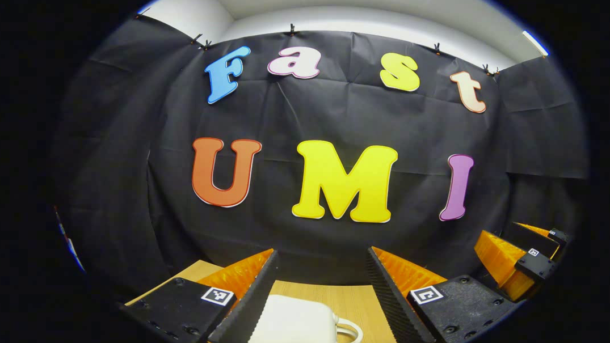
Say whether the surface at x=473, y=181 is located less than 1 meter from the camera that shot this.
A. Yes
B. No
A
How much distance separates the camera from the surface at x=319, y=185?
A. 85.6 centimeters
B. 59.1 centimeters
B
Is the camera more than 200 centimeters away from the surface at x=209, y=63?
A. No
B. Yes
A
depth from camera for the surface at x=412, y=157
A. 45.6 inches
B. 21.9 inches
B
